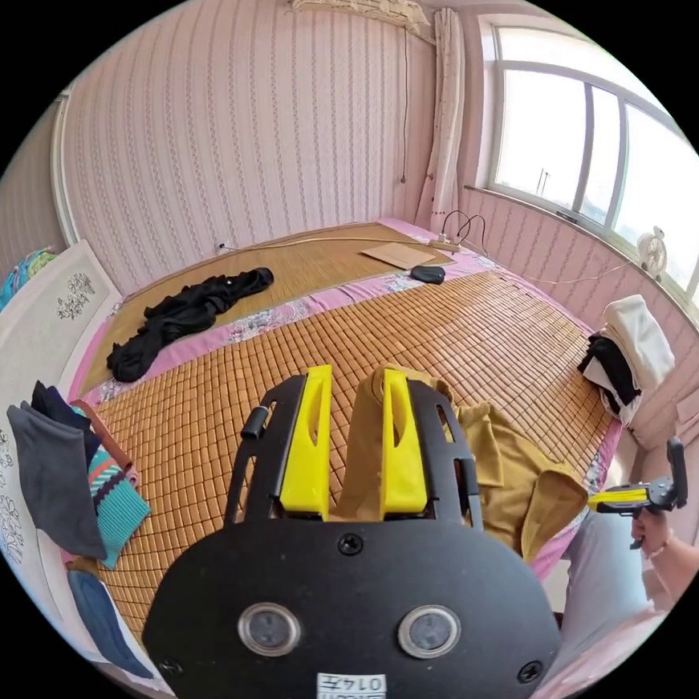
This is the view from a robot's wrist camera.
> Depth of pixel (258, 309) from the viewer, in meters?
0.82
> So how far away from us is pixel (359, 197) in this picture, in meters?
1.57
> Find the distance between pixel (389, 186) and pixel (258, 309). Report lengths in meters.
1.58
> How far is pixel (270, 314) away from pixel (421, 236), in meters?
1.18
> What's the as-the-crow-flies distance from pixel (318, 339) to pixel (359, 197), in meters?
1.48
